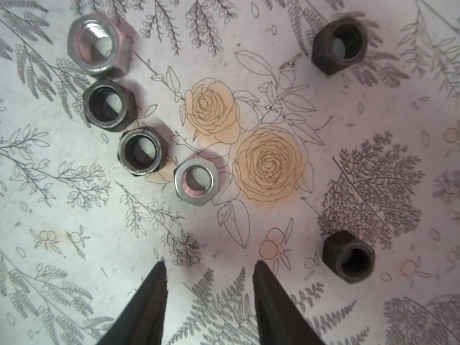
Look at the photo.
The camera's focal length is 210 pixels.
In the horizontal range covered by the dark hex nut near (101, 97) and the black nut near (347, 255), is the dark hex nut near (101, 97) at the left or right end?
[A] left [B] right
A
In photo terms, if a rope tied to the dark hex nut near (101, 97) is pulled leftwards, does the dark hex nut near (101, 97) move away from the centre or toward the centre?
[A] toward the centre [B] away from the centre
B
If someone meant to list the silver nut near (99, 45) and the black nut near (347, 255) from left to right but mistakenly went right to left, which would they name first, the black nut near (347, 255) or the silver nut near (99, 45)?
[A] the black nut [B] the silver nut
A
